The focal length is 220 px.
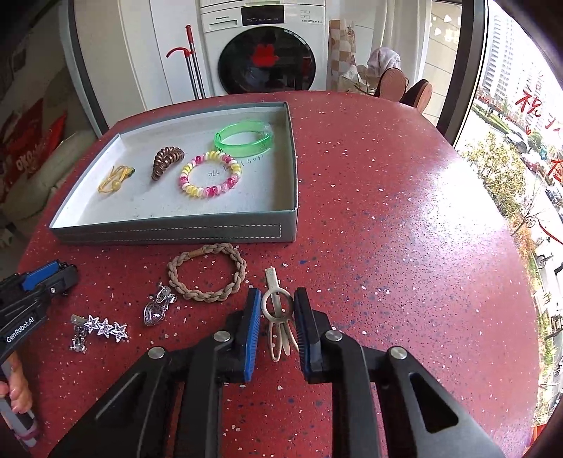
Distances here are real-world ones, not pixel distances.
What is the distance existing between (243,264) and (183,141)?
0.225 m

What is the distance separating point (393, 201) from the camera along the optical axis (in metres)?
0.192

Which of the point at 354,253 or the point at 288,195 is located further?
the point at 288,195

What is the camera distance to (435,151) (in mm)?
252

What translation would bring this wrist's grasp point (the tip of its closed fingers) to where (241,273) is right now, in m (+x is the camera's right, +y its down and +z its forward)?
(-0.025, -0.013, 0.020)

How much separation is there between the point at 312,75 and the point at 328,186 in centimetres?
105.2

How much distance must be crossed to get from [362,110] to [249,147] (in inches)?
9.96

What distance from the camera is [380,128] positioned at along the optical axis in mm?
282

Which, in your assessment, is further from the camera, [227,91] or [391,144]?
[227,91]

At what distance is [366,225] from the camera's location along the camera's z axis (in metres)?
0.177

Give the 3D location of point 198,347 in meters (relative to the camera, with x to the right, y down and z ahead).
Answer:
(-0.027, 0.038, 0.067)

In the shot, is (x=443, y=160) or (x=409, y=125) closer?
(x=443, y=160)

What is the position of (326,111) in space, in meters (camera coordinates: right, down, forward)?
(0.086, -0.221, 0.315)

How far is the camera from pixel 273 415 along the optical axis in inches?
3.96

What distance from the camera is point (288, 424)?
0.318 feet

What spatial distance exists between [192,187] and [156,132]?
0.609 ft

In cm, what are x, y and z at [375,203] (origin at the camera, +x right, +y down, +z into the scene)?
(9.7, -3.6, 19.1)

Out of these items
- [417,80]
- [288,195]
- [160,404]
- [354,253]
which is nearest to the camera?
[160,404]

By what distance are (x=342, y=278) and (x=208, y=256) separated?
0.344 feet

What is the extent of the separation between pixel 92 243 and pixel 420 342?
318 millimetres

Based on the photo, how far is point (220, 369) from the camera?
6.2cm

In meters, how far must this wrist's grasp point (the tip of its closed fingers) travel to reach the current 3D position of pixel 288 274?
0.030

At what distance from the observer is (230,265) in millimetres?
162

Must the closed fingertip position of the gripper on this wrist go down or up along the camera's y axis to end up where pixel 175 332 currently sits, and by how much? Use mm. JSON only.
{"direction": "down", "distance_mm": 29}

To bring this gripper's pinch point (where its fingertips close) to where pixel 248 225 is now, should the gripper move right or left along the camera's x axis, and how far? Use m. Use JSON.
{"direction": "left", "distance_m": 0.020}

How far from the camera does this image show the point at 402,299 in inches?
5.42

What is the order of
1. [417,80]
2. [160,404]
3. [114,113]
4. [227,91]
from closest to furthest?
[160,404] < [417,80] < [114,113] < [227,91]
